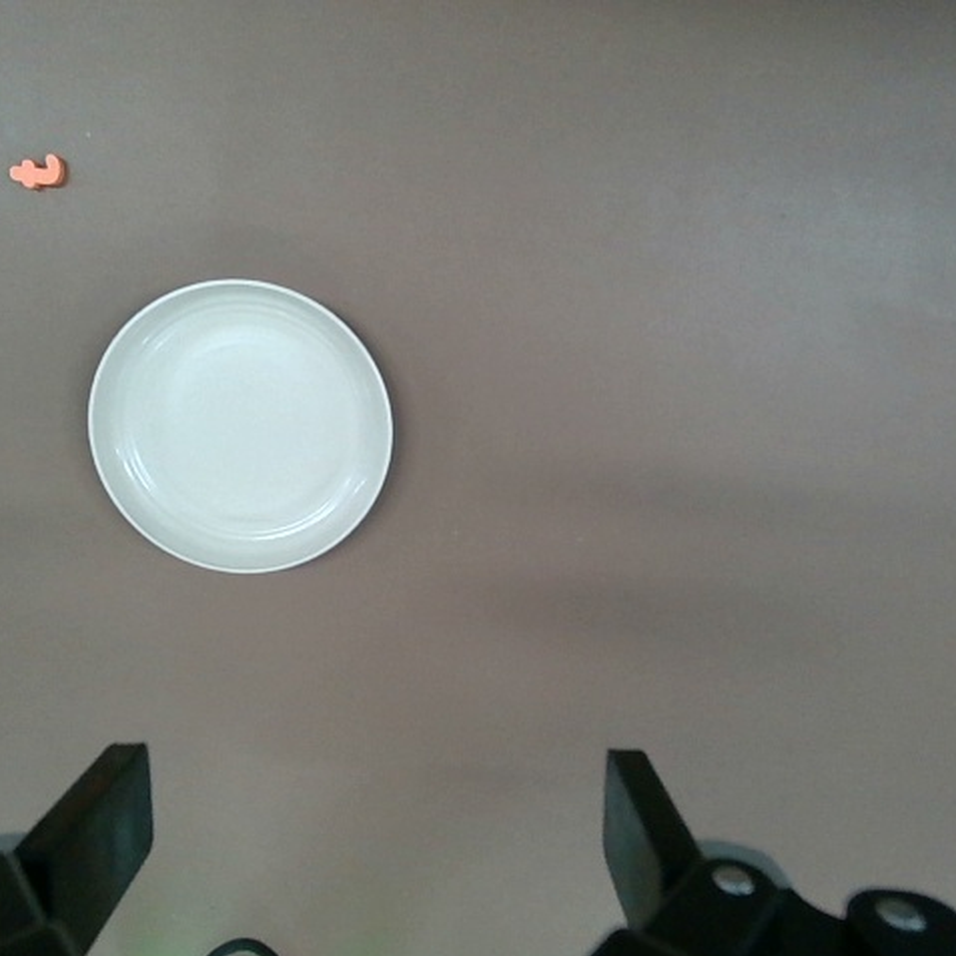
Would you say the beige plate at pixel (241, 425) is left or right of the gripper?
Left.
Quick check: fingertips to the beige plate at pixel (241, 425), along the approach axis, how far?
About 0.377m.
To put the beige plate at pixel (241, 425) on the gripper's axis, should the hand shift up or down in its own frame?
Up.
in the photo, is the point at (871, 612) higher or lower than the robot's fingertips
Higher.
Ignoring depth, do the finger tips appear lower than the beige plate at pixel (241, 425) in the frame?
Yes.
